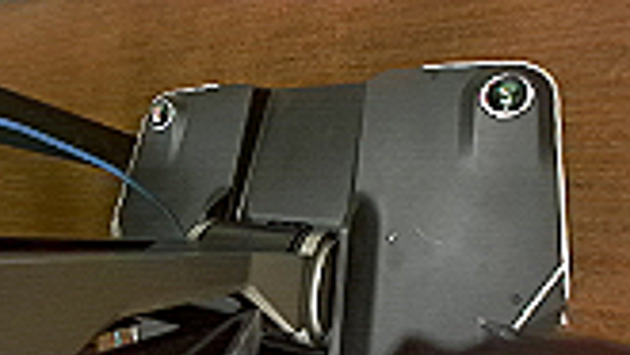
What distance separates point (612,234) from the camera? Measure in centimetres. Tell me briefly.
It's 52.9 cm away.
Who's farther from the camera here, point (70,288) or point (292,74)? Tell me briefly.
Point (292,74).
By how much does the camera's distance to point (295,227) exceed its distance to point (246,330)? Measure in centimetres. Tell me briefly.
About 27.9 cm further away.
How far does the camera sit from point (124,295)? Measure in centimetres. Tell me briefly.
Depth: 17.4 cm.
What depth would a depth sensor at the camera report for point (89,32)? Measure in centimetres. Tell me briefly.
It's roughly 107.0 cm from the lens.
